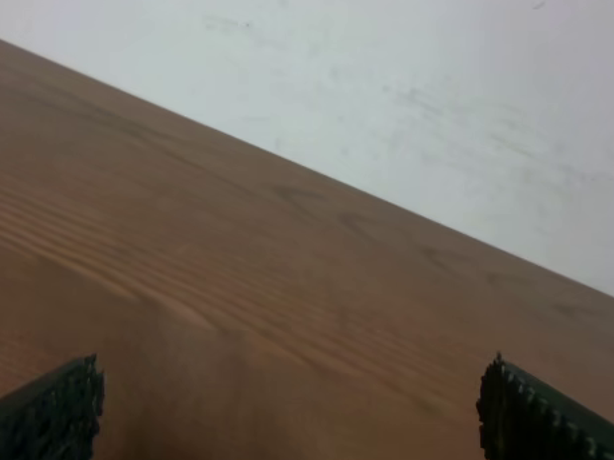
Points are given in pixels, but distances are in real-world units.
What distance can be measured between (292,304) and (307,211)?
167 mm

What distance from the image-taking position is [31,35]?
566 mm

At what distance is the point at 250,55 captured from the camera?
55.2 centimetres

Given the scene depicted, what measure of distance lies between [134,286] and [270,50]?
1.194ft

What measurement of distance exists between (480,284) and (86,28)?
600 millimetres

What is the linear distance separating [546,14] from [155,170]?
18.73 inches

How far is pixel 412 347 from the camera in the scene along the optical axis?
0.39 metres

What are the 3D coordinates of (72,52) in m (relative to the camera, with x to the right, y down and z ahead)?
(-0.316, -0.239, 0.572)

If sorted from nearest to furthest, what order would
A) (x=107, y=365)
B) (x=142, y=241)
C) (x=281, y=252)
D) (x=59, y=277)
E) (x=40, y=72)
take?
(x=107, y=365) < (x=59, y=277) < (x=142, y=241) < (x=281, y=252) < (x=40, y=72)

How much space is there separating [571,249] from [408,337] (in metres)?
0.40

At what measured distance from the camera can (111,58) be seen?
570 millimetres

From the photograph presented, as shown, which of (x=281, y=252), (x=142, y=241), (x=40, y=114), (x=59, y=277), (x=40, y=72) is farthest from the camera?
(x=40, y=72)

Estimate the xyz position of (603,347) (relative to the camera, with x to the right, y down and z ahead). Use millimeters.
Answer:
(359, 142, 531)

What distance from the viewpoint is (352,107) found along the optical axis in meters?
0.57

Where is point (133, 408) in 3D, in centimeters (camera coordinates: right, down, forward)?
(-9.9, 10.2, 24.4)

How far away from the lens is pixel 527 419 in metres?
0.08

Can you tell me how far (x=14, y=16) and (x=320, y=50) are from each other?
1.337 feet

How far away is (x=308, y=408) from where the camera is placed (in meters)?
0.29

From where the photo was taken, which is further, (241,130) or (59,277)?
(241,130)

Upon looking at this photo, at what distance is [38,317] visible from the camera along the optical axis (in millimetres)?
265

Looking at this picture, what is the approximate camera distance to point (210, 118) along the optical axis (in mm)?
598

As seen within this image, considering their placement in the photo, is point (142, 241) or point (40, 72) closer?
point (142, 241)
